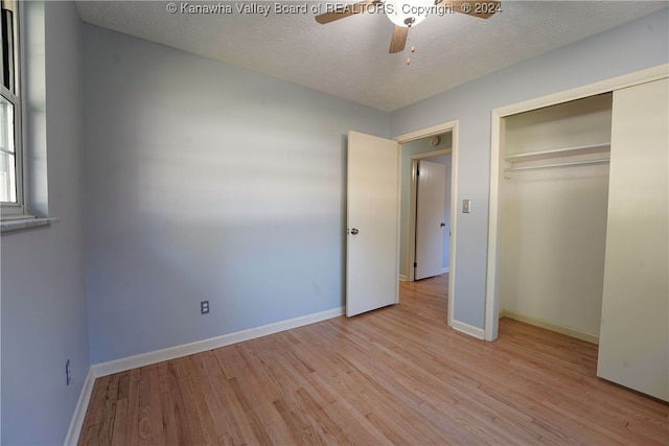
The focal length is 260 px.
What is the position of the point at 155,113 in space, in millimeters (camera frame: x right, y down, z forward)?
(-1328, -813, 1954)

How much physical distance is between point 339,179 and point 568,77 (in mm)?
2021

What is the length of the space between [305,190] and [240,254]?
0.88 m

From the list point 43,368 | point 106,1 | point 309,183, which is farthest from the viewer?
point 309,183

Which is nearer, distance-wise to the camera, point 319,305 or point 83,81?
point 83,81

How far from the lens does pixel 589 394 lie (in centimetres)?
170

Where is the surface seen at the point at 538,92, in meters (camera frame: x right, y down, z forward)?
(1.61, -1.03, 2.08)

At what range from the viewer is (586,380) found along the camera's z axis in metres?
1.83

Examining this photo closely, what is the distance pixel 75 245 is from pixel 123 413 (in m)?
1.01

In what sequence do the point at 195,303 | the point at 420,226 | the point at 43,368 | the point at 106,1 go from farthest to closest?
1. the point at 420,226
2. the point at 195,303
3. the point at 106,1
4. the point at 43,368

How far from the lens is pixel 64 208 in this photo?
133cm

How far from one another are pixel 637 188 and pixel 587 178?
0.84 m

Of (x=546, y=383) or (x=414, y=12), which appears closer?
(x=414, y=12)

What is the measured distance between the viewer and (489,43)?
6.29ft

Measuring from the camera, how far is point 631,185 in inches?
66.2

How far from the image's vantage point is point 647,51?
5.35ft

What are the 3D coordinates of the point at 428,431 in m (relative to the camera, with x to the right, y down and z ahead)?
(0.50, 1.12, 1.41)

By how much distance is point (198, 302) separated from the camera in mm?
2156

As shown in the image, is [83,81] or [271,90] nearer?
[83,81]

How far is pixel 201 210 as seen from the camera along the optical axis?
84.0 inches

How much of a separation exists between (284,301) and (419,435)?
1.56m

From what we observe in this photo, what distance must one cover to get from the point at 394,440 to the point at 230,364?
1.29m

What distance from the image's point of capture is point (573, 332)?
248 centimetres
